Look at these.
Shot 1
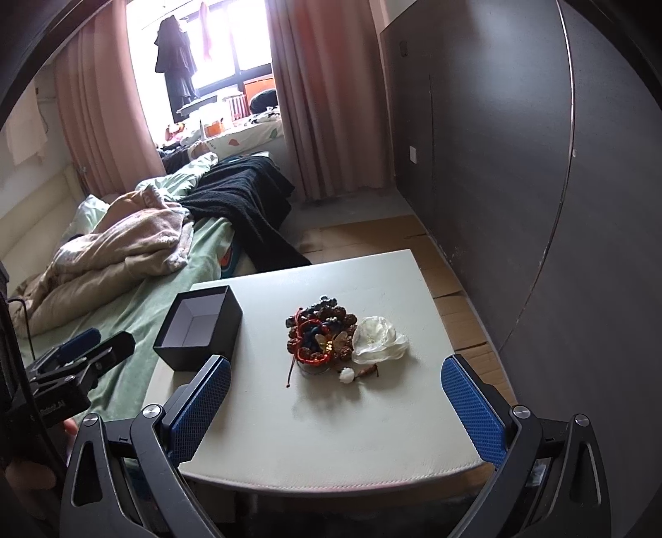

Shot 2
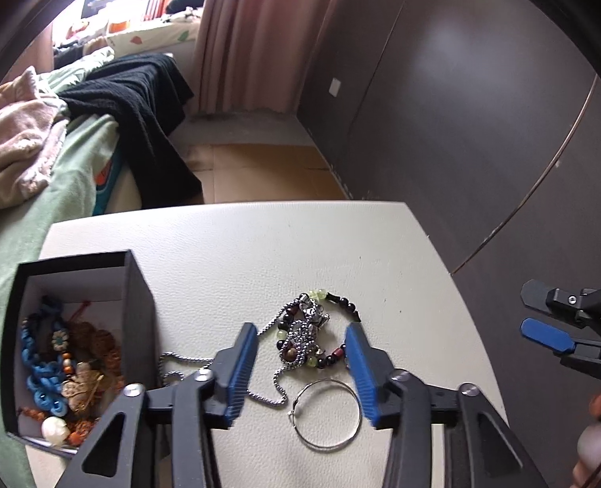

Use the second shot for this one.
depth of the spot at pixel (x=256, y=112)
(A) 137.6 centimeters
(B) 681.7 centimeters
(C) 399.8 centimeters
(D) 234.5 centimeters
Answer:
A
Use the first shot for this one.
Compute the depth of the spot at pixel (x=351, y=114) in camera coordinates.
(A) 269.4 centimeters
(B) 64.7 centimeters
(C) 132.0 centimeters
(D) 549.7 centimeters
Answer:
C
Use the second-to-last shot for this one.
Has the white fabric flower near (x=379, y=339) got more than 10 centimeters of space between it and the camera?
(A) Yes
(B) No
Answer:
A
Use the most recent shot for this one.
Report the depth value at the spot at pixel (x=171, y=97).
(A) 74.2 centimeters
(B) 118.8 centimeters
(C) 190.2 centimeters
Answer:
A
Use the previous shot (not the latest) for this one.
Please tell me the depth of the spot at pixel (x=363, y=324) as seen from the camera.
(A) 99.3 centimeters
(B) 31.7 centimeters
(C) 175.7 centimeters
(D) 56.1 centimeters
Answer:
B
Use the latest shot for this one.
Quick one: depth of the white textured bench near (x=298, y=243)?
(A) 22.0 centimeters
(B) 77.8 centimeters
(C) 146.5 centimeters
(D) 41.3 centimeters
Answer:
A
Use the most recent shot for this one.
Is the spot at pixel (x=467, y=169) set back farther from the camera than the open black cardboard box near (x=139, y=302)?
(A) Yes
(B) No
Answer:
A
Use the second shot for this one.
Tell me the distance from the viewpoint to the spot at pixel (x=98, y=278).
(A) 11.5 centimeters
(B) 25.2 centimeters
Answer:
A
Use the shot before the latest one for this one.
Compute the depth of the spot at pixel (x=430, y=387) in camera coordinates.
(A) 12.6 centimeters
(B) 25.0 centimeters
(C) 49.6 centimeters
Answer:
B
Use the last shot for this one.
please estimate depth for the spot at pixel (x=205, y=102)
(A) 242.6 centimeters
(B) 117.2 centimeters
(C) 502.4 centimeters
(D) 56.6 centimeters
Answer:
B
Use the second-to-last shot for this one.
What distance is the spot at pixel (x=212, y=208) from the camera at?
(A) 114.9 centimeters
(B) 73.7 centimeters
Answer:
B
